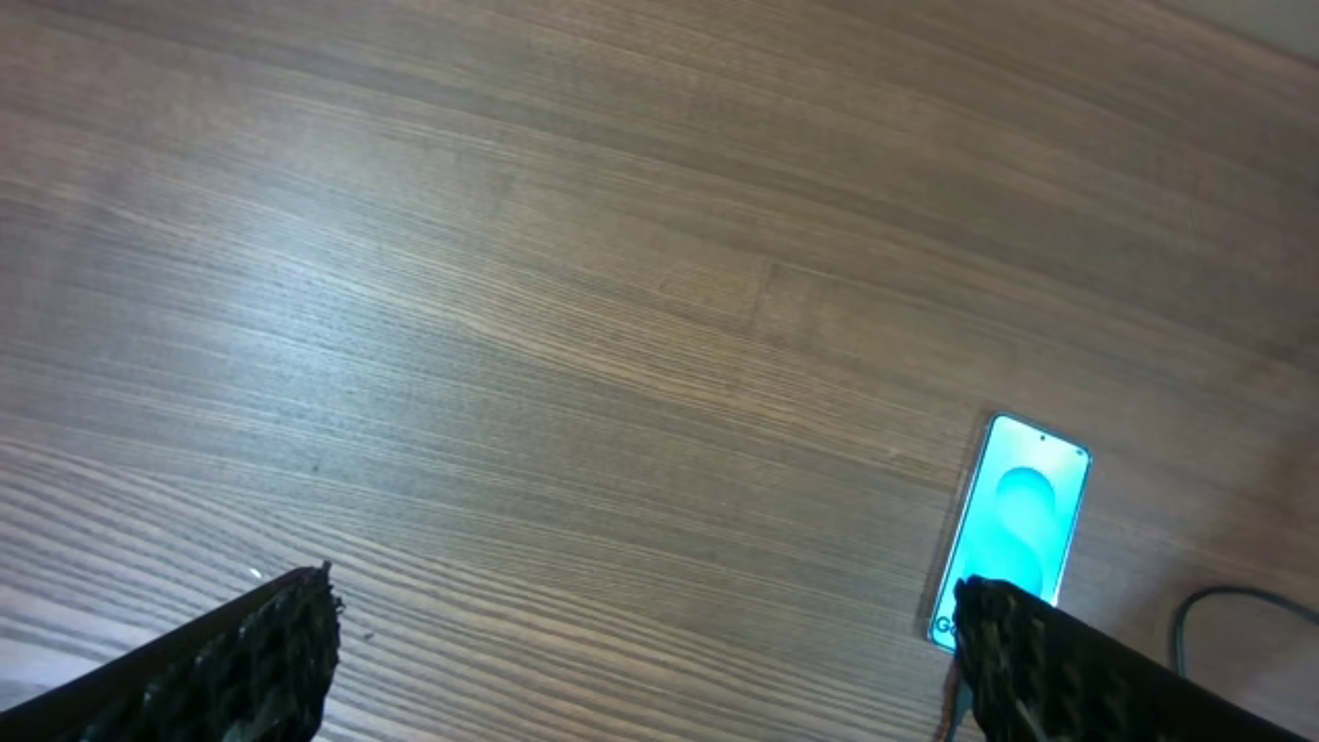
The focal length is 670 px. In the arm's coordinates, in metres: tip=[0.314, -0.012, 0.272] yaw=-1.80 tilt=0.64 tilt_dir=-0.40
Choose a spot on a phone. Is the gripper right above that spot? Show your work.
Phone: pixel (1033, 466)
Where the gripper would land: (592, 518)
Offset right in the image ≈ 0.271 m
Offset up in the image ≈ 0.033 m
Image right, in the arm's axes = (cos(yaw), sin(yaw)) = (cos(-1.80), sin(-1.80)) = (-0.227, -0.974)
Image up, in the arm's axes = (-sin(yaw), cos(yaw)) = (0.974, -0.227)
Move = offset right * image right + offset up * image up = 0.271 * (-0.227, -0.974) + 0.033 * (0.974, -0.227) = (-0.029, -0.271) m
Target = tip + move = (0.314, -0.012) + (-0.029, -0.271) = (0.285, -0.283) m
Length of the move = sqrt((-0.029)^2 + (-0.271)^2) = 0.273 m
Lined up (within 0.02 m)? 0.273 >= 0.02, so no
